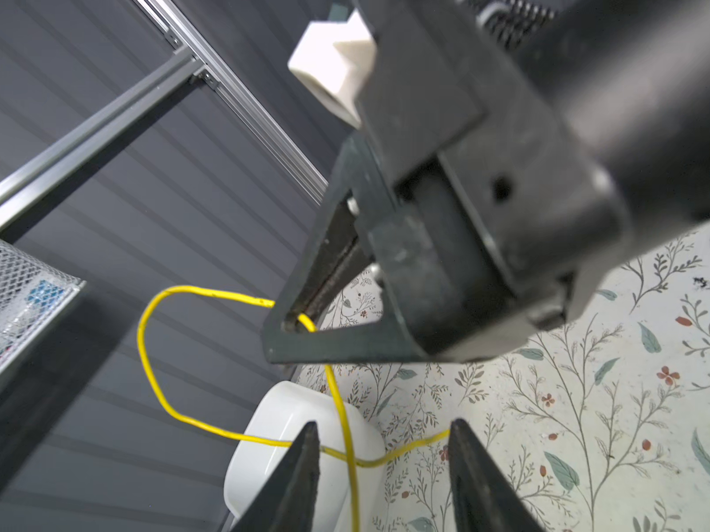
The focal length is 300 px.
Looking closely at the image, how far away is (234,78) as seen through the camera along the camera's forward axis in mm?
565

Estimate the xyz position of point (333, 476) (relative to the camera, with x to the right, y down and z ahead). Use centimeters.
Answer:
(-2.7, 26.9, 41.4)

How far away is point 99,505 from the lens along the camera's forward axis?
0.431 metres

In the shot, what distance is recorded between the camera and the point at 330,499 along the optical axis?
1.305 ft

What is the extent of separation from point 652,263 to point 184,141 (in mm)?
685

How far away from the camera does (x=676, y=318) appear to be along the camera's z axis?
0.261 meters

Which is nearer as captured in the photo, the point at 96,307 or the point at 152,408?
the point at 96,307

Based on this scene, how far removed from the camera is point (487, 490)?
64mm

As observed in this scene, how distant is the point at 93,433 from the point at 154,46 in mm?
546

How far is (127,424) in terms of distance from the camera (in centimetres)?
45.6

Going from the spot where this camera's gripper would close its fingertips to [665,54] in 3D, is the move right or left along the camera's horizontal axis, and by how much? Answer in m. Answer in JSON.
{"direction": "right", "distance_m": 0.040}

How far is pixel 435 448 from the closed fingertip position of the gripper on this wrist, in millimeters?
307

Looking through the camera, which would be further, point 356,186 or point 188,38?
point 188,38

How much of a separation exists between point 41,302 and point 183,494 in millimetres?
345

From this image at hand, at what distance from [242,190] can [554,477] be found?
0.611 metres

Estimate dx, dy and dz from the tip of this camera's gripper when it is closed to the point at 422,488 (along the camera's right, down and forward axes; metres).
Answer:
(0.069, 0.184, 0.238)

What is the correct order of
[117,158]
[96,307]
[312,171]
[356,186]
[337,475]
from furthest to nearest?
[312,171], [117,158], [96,307], [337,475], [356,186]

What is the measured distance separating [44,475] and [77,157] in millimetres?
371

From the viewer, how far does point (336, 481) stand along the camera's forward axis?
408mm

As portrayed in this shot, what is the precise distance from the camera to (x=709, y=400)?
0.719 feet

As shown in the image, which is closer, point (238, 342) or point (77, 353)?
point (77, 353)

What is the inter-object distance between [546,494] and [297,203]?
0.613 meters

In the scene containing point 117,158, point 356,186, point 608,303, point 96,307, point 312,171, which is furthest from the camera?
point 312,171

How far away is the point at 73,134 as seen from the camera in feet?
1.391

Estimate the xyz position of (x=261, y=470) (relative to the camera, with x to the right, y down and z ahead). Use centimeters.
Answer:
(-14.4, 30.0, 48.6)

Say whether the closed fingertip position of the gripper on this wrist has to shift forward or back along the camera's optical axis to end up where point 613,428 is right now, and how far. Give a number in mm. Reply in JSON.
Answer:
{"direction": "forward", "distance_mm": 156}

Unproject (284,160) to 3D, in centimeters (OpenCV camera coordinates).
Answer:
(-14.6, -21.0, 65.2)
